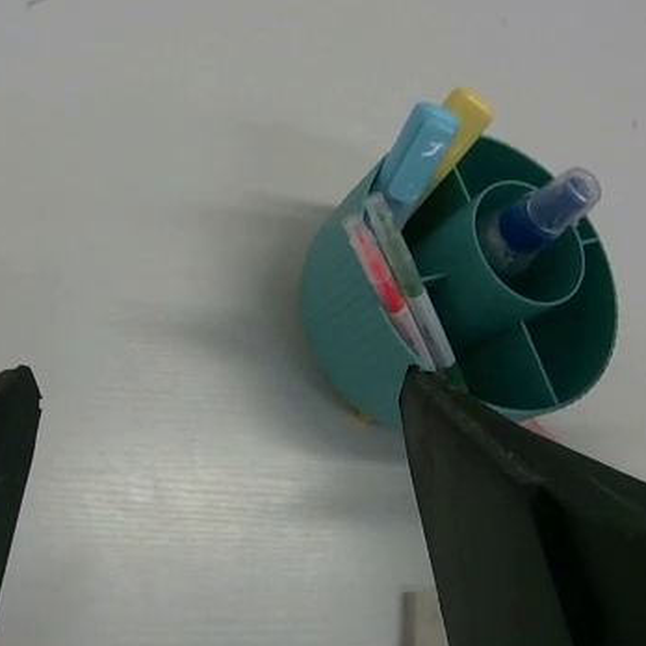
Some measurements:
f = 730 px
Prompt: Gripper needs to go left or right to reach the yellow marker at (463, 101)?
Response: right

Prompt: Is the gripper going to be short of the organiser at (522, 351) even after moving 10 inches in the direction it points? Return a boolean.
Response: false

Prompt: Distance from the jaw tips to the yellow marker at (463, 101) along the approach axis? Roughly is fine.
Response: approximately 21 centimeters

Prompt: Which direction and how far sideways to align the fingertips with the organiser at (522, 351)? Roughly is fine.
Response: right: 14 centimeters

